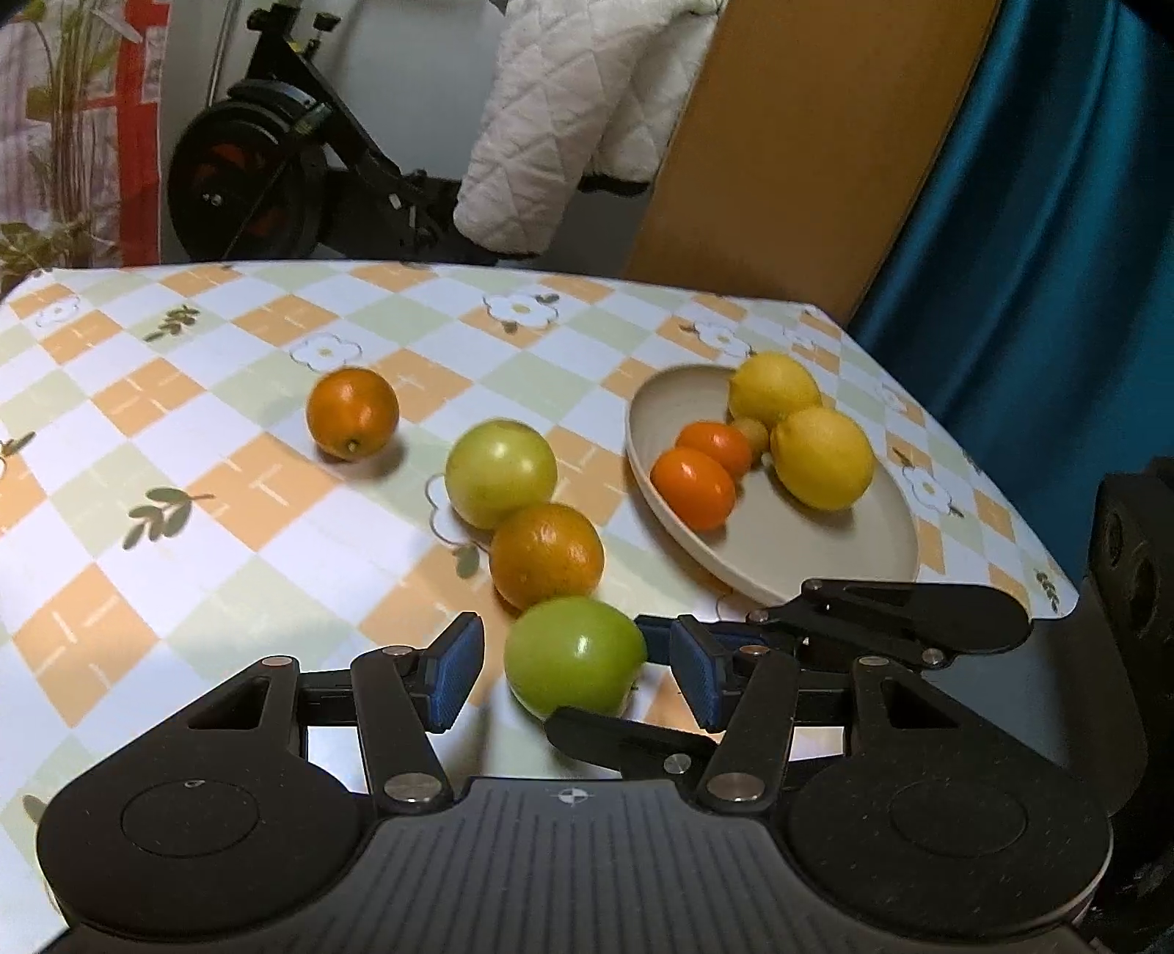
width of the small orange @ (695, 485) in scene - 43 millimetres
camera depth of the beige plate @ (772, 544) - 279 millimetres
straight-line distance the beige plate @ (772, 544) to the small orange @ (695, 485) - 67 millimetres
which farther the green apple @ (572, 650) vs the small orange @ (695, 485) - The small orange
